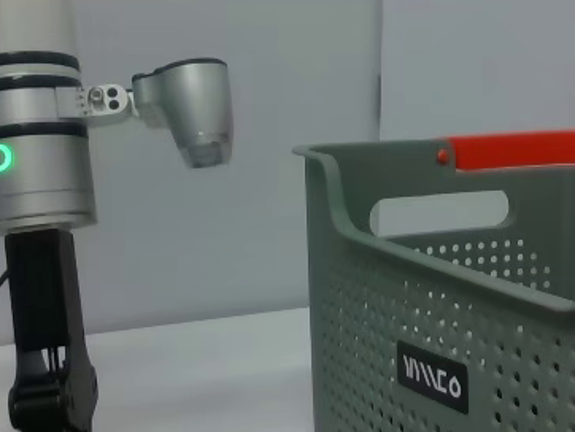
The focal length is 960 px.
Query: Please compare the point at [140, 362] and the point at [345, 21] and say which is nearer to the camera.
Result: the point at [140, 362]
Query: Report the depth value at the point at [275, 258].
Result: 37.9 inches
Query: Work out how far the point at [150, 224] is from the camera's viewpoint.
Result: 36.1 inches
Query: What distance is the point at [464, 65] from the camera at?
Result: 33.1 inches
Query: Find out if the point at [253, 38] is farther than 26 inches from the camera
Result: yep
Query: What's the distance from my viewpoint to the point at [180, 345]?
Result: 33.5 inches
